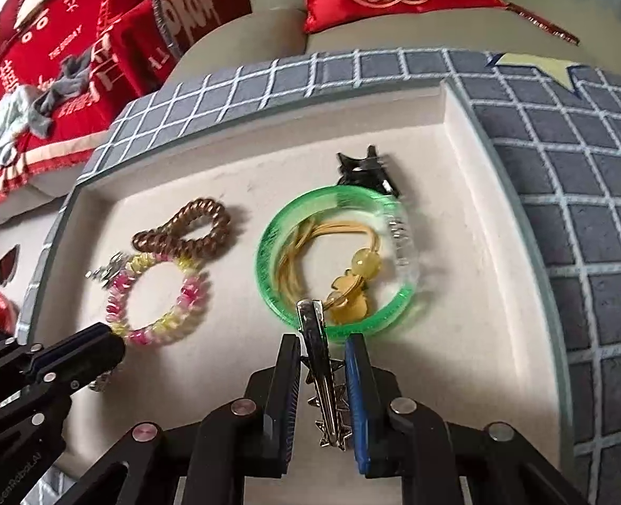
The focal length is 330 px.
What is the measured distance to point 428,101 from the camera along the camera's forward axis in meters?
0.17

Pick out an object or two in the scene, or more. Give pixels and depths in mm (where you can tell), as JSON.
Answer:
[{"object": "silver hair clip", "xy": [321, 369], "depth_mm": 115}, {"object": "yellow cord charm", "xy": [350, 288]}, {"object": "green bangle", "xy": [269, 268]}]

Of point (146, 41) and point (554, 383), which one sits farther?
point (146, 41)

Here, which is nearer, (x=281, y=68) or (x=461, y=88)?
(x=461, y=88)

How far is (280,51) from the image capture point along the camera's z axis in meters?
0.47

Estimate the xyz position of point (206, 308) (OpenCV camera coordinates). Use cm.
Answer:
(-5.5, 2.9, 16.2)

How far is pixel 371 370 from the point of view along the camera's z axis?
93 mm

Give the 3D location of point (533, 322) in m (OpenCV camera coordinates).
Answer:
(0.084, 0.026, 0.099)

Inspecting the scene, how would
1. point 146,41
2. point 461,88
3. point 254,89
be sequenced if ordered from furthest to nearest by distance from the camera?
point 146,41 > point 254,89 > point 461,88

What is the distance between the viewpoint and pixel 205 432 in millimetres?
66

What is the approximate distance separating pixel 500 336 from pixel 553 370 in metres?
0.04

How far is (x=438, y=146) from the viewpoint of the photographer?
175mm

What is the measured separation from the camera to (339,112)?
7.09 inches

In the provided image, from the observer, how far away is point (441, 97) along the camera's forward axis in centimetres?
16.4

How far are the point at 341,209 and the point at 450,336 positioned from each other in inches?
3.32

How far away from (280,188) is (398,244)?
82 mm

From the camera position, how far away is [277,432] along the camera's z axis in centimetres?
6.9

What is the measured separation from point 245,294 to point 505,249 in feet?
0.41
